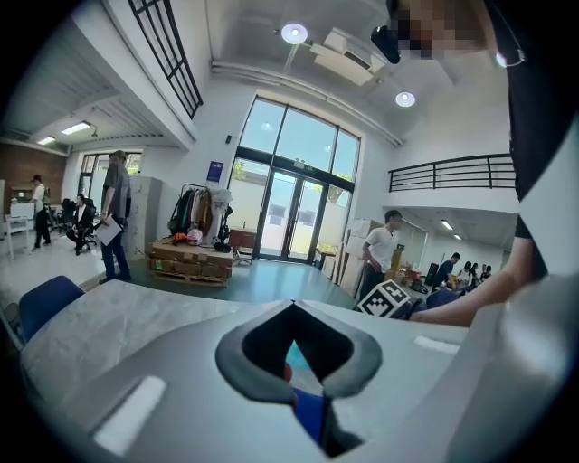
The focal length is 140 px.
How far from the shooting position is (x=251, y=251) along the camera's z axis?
3257mm

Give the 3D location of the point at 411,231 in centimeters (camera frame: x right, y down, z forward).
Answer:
(494.8, -8.6, 453.1)

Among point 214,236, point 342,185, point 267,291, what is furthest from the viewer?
point 342,185

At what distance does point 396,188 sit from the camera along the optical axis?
352.2cm

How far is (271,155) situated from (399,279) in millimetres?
5850

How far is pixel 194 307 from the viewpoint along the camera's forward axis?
486 millimetres

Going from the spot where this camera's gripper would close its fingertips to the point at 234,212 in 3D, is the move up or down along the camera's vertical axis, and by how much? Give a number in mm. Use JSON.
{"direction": "up", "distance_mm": 554}

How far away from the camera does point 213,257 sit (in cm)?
174.5

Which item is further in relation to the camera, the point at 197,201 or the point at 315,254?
the point at 315,254

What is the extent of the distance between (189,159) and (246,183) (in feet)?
4.632

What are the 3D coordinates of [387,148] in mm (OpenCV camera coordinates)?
(3291, -2865, 3612)

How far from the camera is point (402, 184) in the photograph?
3.341 metres

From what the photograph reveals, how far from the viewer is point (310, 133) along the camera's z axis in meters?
3.257

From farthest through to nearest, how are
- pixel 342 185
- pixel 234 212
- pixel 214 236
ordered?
pixel 342 185 → pixel 234 212 → pixel 214 236

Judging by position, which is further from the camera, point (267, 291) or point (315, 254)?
point (315, 254)

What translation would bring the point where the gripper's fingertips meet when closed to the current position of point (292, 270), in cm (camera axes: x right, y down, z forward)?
(4.6, 83.1, 301.7)

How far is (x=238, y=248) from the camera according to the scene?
307.9 cm

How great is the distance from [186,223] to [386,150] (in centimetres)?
594.0

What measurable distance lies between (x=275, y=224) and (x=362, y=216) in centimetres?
251.5

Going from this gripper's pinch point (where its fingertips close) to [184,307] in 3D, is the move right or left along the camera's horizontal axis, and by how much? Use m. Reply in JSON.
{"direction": "left", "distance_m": 0.464}

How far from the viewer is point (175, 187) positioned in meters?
2.385

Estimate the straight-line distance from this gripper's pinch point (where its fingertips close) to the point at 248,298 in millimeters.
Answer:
1930

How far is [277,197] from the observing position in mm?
3350

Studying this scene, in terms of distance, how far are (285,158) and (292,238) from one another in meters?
2.059

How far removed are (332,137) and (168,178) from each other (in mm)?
4380

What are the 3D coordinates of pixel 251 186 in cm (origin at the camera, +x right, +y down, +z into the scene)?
(-94.2, -111.7, 311.8)

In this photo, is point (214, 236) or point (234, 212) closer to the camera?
point (214, 236)
